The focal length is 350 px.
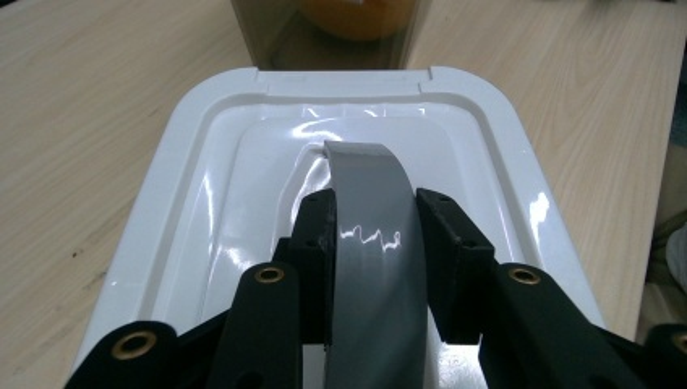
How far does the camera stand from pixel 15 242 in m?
0.21

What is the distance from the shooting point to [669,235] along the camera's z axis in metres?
0.35

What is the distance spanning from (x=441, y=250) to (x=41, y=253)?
244mm

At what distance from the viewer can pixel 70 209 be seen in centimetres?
22.7

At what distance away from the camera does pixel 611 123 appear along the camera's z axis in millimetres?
271

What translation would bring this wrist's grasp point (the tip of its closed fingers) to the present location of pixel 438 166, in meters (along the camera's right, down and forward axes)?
(0.031, -0.020, 0.036)

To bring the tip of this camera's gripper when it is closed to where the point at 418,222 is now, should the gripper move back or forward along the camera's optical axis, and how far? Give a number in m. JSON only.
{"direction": "back", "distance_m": 0.028}

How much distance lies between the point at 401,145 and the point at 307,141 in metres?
0.04

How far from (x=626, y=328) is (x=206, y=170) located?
0.750ft

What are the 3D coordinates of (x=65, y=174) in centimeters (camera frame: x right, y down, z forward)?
(-19.3, -1.4, 24.2)

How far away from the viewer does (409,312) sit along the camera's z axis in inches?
3.07

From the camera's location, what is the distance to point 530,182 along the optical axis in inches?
5.50

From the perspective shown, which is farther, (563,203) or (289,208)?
(563,203)

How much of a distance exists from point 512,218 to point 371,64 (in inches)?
6.38

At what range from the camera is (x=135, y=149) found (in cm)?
25.5

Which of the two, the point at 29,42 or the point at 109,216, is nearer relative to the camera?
the point at 109,216

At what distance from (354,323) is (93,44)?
386 millimetres

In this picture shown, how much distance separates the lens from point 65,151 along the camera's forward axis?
0.25m

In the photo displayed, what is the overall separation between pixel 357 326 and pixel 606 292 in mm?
192

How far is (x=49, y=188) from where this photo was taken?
236mm

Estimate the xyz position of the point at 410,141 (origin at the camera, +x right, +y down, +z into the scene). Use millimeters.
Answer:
(31, -24, 161)

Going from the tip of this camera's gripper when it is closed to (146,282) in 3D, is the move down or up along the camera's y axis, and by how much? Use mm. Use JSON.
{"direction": "down", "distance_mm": 19}

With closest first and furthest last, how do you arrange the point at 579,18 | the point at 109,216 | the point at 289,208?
the point at 289,208, the point at 109,216, the point at 579,18

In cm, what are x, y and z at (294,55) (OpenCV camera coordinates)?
(-3.7, -10.5, 26.5)

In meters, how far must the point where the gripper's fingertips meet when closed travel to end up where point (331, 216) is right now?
0.03

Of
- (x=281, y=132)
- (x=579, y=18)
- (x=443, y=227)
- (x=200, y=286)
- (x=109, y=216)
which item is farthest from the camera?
(x=579, y=18)

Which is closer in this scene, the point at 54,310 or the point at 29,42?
the point at 54,310
